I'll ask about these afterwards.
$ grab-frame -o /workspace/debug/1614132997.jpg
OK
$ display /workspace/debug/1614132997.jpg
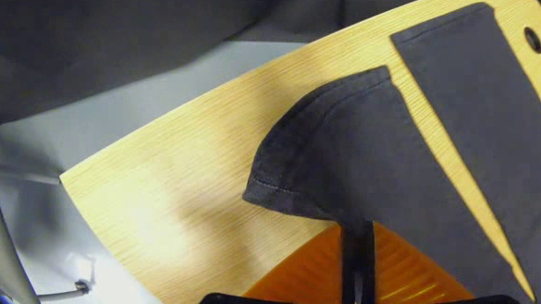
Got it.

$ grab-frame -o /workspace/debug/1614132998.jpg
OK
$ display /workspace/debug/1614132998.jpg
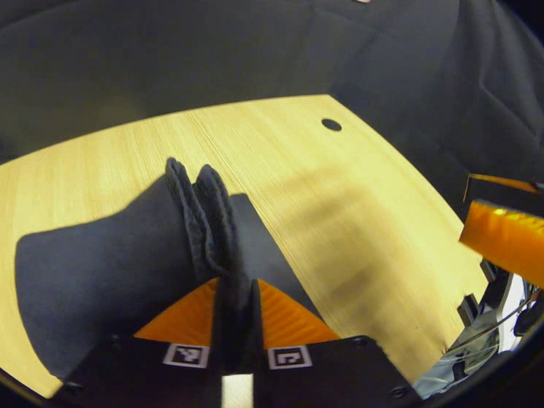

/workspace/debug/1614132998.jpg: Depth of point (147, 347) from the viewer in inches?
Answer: 2.3 inches
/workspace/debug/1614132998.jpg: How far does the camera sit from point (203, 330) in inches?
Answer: 3.2 inches
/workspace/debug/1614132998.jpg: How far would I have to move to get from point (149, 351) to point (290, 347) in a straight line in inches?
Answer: 2.0 inches
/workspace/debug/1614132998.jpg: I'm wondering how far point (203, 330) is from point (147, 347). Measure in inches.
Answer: 1.0 inches
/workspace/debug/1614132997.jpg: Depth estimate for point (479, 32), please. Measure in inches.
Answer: 8.8 inches
